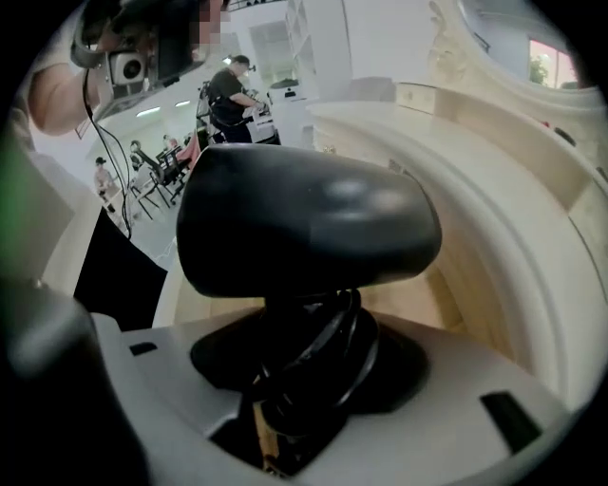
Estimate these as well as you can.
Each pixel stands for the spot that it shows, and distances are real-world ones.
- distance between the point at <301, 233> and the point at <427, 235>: 82 mm.
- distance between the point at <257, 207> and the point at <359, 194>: 47 mm.
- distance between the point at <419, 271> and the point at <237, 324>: 127 mm.
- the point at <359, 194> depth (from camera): 65 mm.
